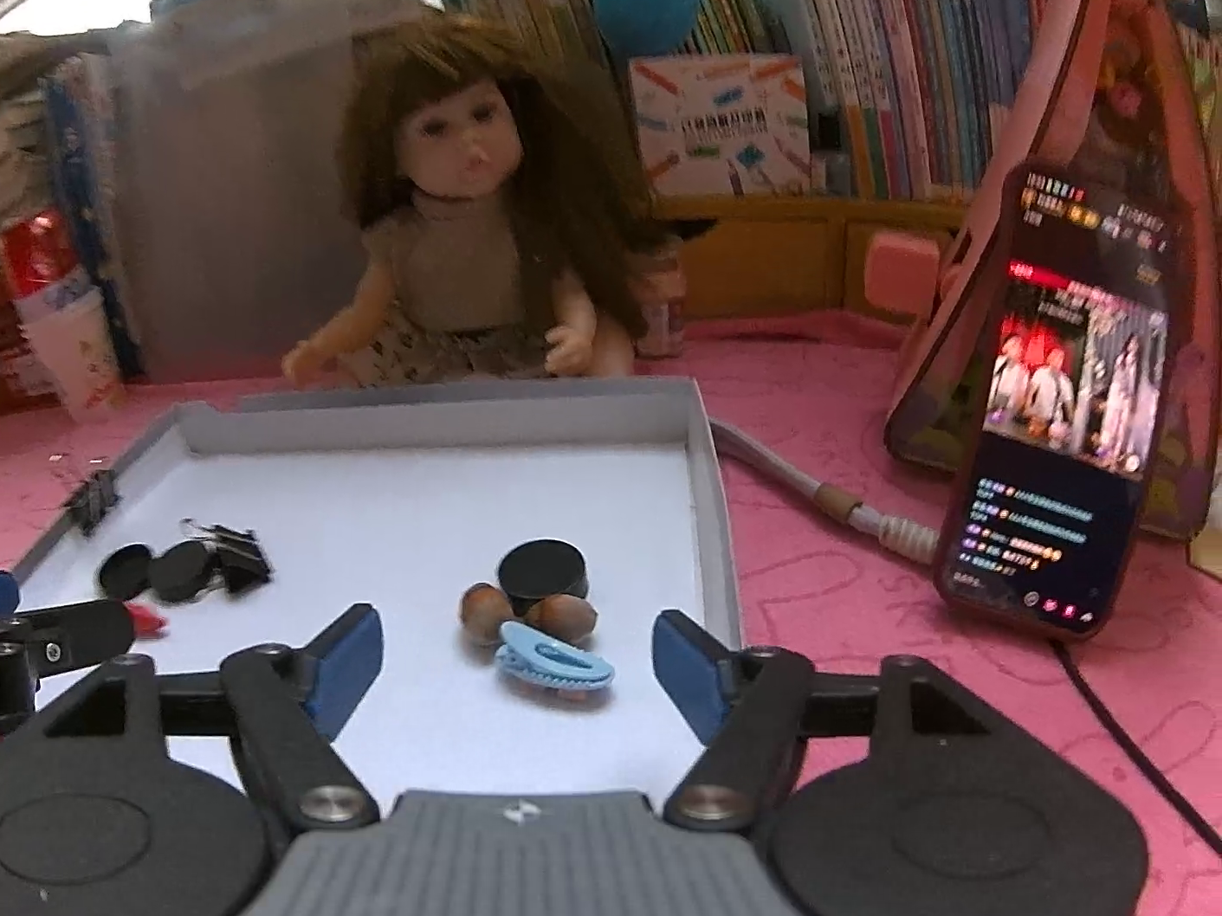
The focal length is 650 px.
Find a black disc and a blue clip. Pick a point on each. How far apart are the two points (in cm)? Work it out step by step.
Black disc: pixel (542, 569), depth ≈ 23.6 cm
Blue clip: pixel (538, 659), depth ≈ 19.7 cm
Gap in the image plane ≈ 2.3 cm
Depth gap = 23.6 - 19.7 = 3.9 cm
Distance = sqrt(gap in the image plane^2 + depth gap^2) = sqrt(2.3^2 + 3.9^2) = 4.5 cm
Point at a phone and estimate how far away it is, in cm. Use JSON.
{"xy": [1052, 483], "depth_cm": 17.2}
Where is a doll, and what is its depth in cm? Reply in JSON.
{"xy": [494, 197], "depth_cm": 33.8}
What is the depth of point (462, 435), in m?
0.329
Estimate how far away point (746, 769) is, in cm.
6.2
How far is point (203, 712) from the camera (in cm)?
7.8
